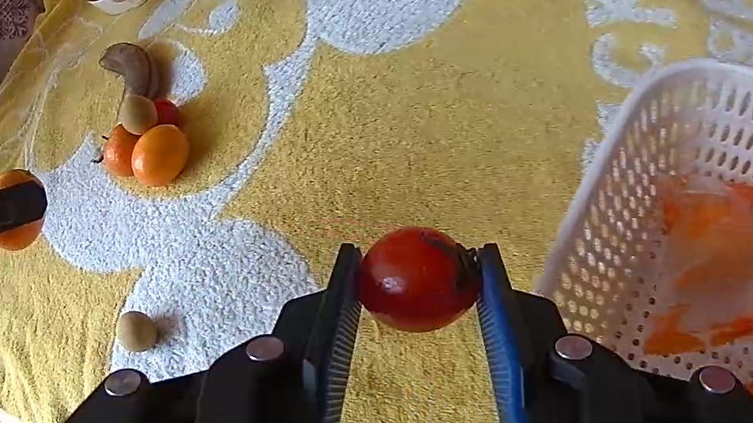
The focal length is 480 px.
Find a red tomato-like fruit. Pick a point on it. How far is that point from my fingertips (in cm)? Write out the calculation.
Where the fingertips would meet: pixel (418, 272), depth ≈ 12.9 cm
Red tomato-like fruit: pixel (418, 280), depth ≈ 11.3 cm
Forward = object depth - fingertip depth = 11.3 - 12.9 = -1.6 cm
Right of the fingertips ≈ 0.0 cm
Down from the fingertips ≈ -0.2 cm
Straight-line distance = √(forward² + right² + down²) = √((-1.6)² + 0.0² + (-0.2)²) = 1.6 cm
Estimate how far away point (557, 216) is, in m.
0.23
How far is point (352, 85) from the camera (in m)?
0.31
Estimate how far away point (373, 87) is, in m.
0.30
